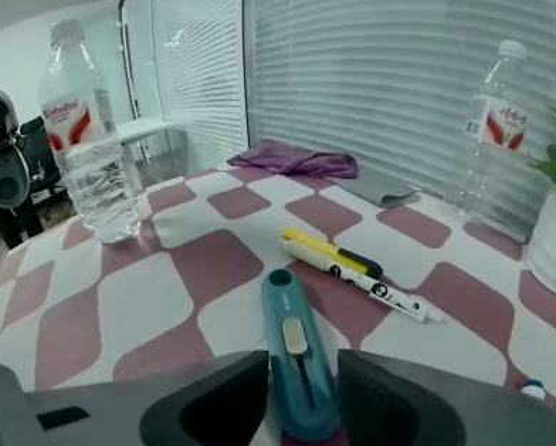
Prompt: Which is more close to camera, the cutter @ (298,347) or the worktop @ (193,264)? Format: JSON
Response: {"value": "cutter"}

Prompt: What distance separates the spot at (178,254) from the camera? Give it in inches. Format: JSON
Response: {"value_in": 7.7}

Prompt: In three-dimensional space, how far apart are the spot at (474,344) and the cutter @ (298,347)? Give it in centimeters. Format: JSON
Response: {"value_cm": 12.4}

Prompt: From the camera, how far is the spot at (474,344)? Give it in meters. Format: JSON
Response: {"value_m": 0.096}

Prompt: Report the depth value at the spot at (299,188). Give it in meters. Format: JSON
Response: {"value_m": 0.314}

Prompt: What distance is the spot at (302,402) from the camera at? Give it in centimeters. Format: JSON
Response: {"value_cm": 7.8}

